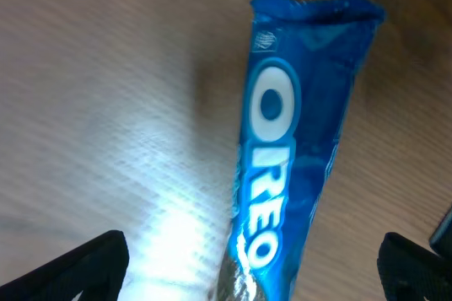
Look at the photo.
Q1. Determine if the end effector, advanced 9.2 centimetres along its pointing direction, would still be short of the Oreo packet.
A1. No.

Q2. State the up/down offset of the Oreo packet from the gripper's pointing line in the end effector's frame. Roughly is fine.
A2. 6 centimetres up.

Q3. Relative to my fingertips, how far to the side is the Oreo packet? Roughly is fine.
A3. 2 centimetres right.

